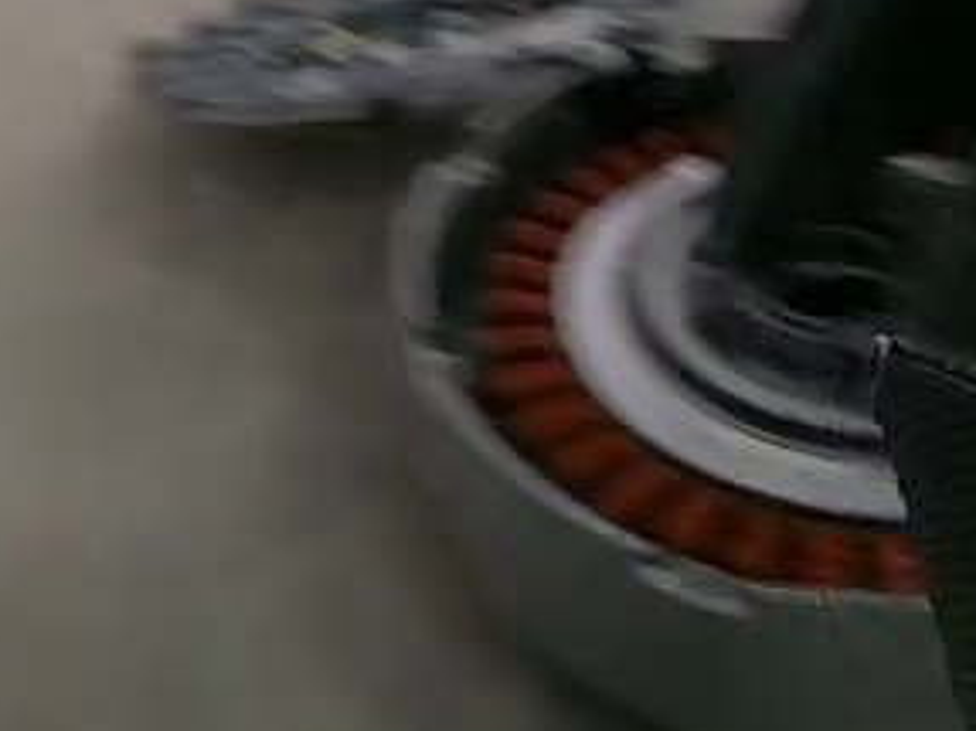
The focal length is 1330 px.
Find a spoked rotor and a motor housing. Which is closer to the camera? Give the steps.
Spoked rotor: pixel (423, 32), depth ~ 21.1 cm
Motor housing: pixel (641, 464), depth ~ 12.6 cm
Compare the depths: 12.6 < 21.1
Closer to the camera: motor housing
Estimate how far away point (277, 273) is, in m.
0.185
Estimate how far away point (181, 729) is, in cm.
13.0
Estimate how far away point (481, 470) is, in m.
0.126
